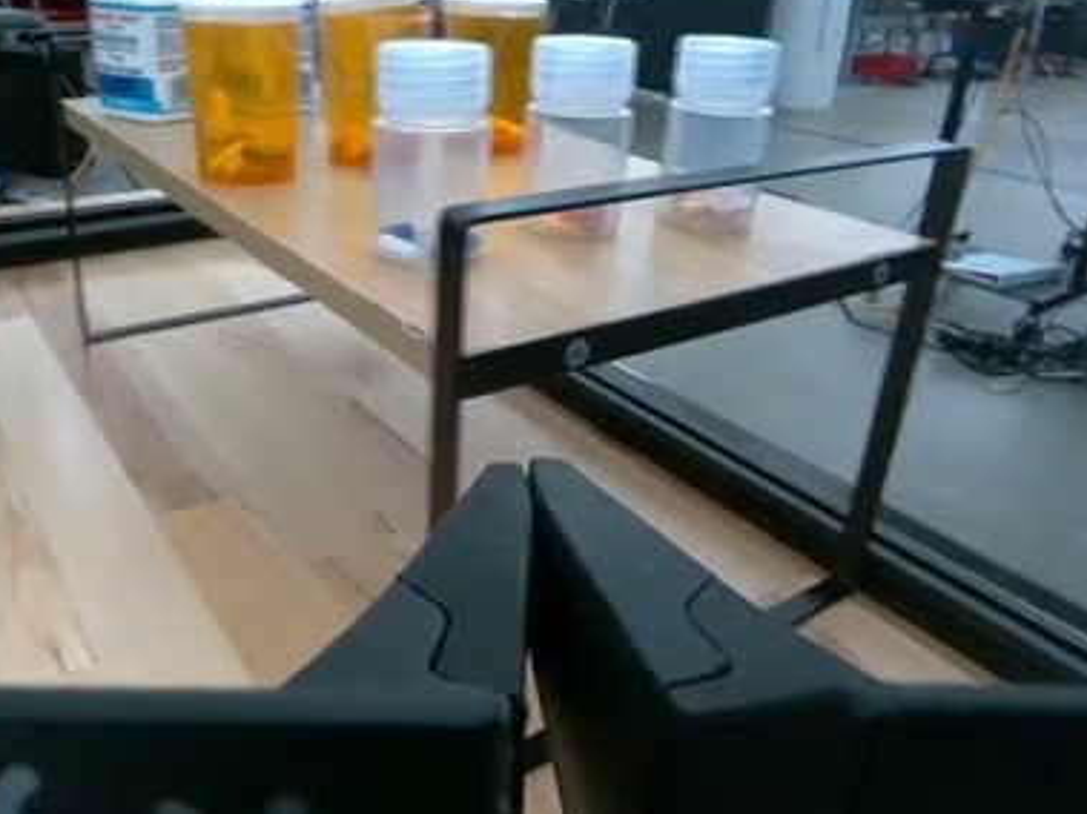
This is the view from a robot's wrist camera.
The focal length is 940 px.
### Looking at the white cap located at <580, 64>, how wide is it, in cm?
Edge to edge, the white cap located at <580, 64> spans 3.3 cm.

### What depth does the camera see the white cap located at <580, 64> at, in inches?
Seen from the camera, the white cap located at <580, 64> lies at a depth of 11.5 in.

